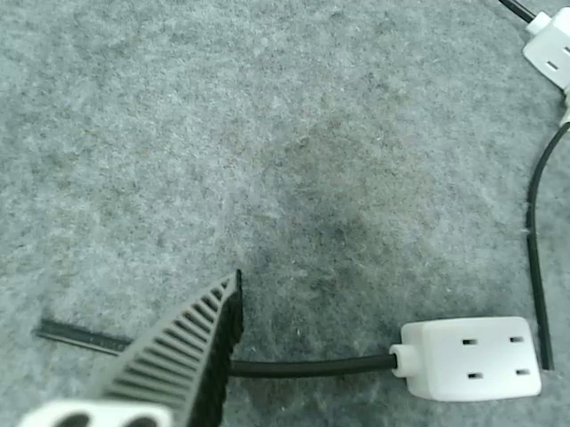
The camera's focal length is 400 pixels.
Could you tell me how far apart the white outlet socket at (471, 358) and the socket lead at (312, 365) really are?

about 2.3 in

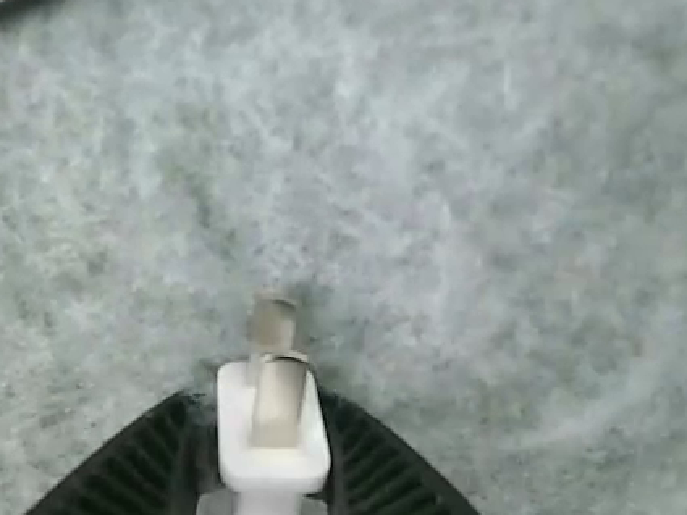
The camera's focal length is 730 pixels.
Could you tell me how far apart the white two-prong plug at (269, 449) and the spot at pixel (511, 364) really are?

about 1.7 in

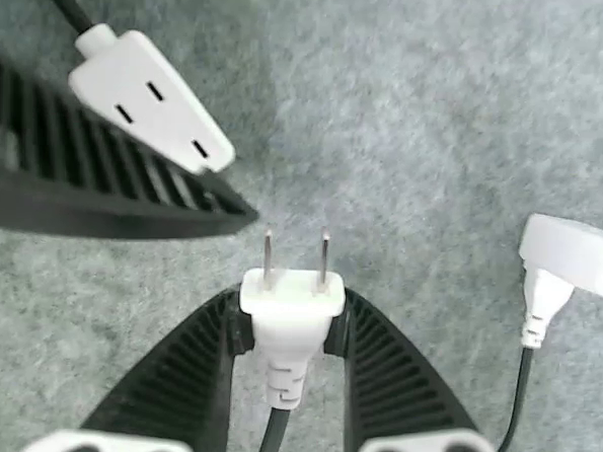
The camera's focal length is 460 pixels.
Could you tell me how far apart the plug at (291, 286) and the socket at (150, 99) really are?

about 3.0 in

